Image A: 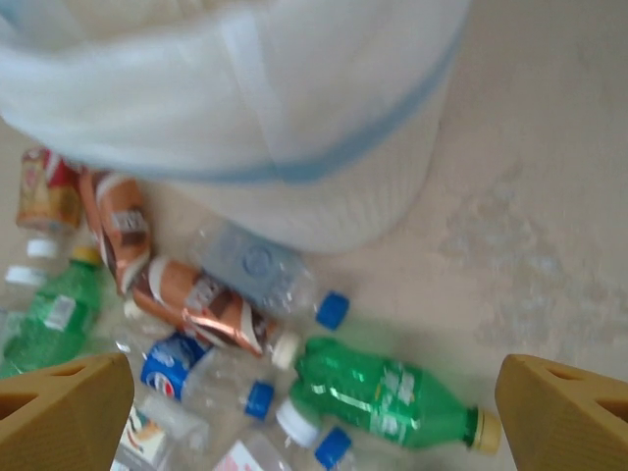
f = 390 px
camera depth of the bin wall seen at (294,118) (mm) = 135
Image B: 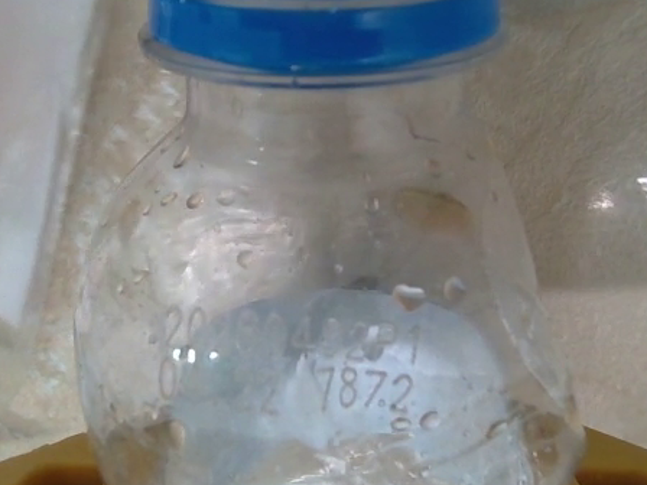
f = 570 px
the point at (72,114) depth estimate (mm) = 112
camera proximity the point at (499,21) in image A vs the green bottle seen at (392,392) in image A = green bottle seen at (392,392) in image A
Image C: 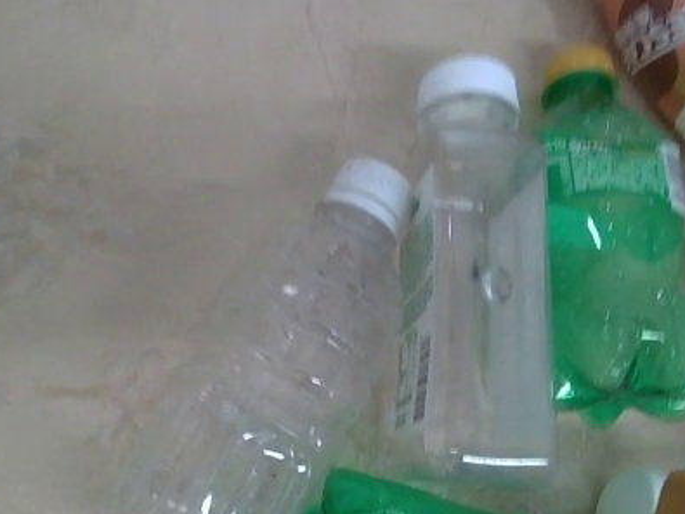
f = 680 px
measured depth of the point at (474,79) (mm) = 261
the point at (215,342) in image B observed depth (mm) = 67
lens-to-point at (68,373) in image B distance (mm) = 155
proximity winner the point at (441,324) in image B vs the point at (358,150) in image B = point at (441,324) in image B
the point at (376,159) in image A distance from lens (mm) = 207
